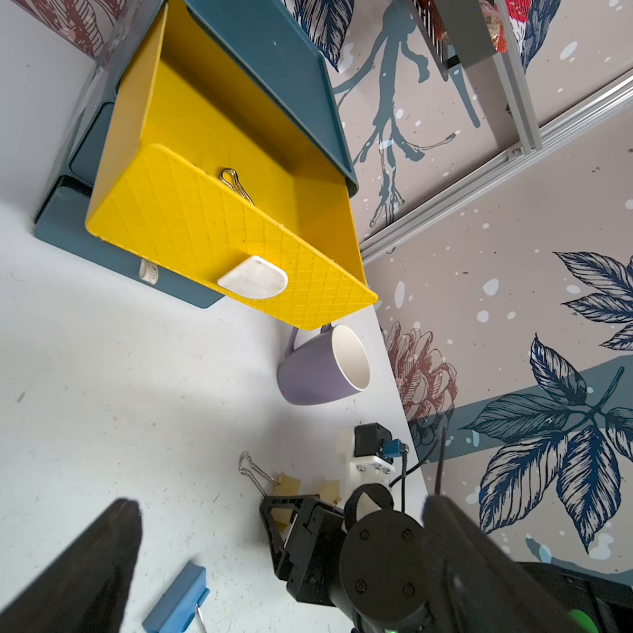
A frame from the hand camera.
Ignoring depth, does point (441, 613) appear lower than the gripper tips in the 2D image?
yes
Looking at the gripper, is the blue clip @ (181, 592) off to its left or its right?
left
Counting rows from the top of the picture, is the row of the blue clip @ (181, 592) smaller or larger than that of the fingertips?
larger
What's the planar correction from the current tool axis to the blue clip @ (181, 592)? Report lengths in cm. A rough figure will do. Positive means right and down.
[-8, 22]
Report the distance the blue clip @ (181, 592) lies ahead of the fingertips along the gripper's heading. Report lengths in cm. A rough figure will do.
9
